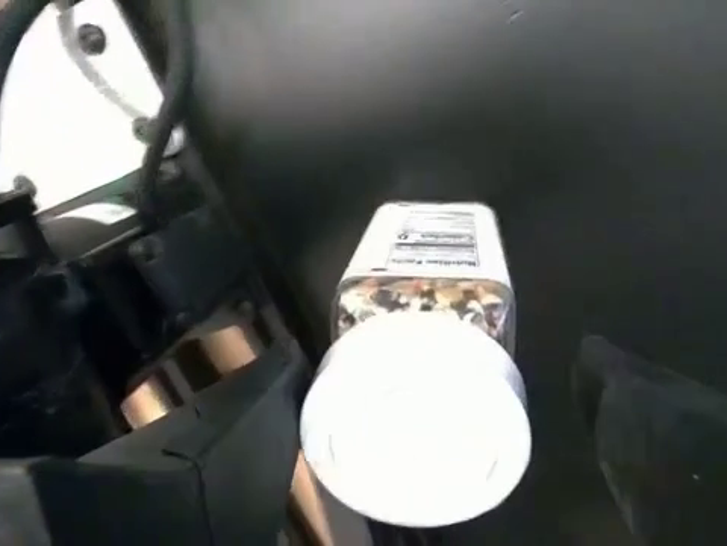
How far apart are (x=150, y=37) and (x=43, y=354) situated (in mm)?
139

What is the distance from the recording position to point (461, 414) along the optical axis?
80mm

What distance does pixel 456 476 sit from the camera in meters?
0.083

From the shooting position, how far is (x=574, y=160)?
0.171 metres

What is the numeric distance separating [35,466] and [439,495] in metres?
0.065

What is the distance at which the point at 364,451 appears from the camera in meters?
0.084

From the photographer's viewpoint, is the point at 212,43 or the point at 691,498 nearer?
the point at 691,498

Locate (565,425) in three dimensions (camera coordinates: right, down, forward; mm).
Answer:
(94, 70, 220)

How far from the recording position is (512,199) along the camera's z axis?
183 mm

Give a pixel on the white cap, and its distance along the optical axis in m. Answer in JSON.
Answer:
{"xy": [418, 442], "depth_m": 0.082}

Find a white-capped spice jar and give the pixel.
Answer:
(420, 288)

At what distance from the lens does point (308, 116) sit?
186mm

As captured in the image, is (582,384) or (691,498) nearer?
(691,498)

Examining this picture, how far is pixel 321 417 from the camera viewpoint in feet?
0.277

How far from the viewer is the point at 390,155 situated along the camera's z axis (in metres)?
0.186

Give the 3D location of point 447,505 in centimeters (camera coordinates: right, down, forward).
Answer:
(1.5, 4.1, 8.4)

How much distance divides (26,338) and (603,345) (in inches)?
4.19

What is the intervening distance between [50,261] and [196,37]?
11.4 centimetres

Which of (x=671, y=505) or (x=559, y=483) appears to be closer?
(x=671, y=505)
